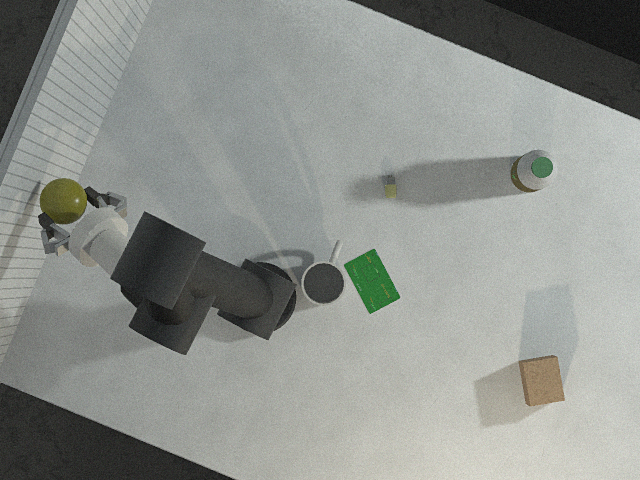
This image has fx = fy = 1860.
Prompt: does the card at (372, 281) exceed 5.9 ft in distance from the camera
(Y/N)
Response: Y

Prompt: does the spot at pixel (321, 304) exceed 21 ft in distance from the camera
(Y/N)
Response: N

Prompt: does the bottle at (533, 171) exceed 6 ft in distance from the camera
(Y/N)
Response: Y

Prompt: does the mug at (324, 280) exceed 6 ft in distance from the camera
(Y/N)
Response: Y

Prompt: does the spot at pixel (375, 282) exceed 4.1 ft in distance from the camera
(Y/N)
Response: Y

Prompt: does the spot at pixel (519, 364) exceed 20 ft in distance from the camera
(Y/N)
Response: N

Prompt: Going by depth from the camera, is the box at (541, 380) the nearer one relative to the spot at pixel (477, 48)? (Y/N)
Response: Y

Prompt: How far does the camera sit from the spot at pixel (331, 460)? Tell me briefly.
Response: About 9.3 ft from the camera.

